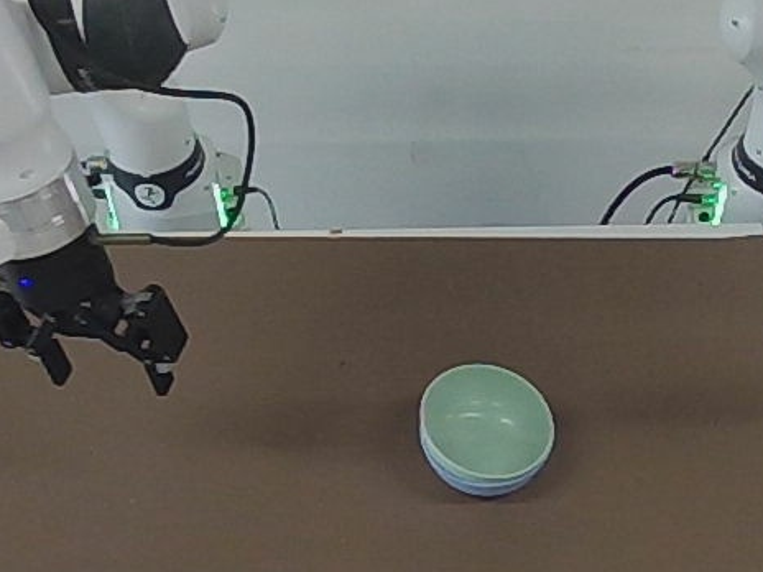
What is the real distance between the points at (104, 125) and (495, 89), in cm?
81.5
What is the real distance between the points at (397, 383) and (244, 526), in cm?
23.5
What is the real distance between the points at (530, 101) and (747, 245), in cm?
73.4
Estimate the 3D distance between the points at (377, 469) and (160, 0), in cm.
51.3
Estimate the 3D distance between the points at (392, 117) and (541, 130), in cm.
28.1
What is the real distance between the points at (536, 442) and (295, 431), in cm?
25.9
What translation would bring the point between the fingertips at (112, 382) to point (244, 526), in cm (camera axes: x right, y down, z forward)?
7.4, 13.6, 15.9
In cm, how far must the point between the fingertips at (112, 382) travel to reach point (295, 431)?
25.9
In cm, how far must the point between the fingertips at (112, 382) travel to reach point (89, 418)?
26.0
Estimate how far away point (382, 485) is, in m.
1.039
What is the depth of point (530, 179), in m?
1.977
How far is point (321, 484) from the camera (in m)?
1.038
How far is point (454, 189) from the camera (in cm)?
199.8
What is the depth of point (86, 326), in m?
0.762
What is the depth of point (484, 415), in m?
1.053
